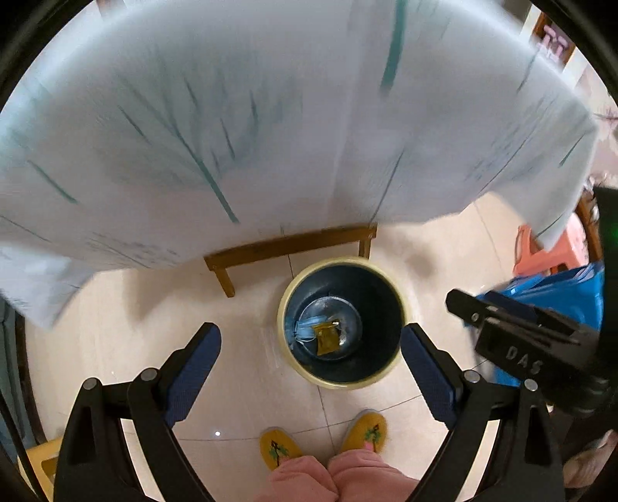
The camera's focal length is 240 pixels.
From the lens, the yellow packet at 327,336 is about 23.6 inches away.
As for the blue face mask at 304,329 and the wooden crossbar at 290,243, the farther away is the blue face mask.
The camera sees the spot at pixel 256,116 at a depth of 3.1 inches.
The distance between the camera and the spot at pixel 394,311 comes out to 17.0 inches.
Measured in 3D, the distance from the spot at pixel 333,249 to the yellow packet at 327,336 is 9.7 inches.
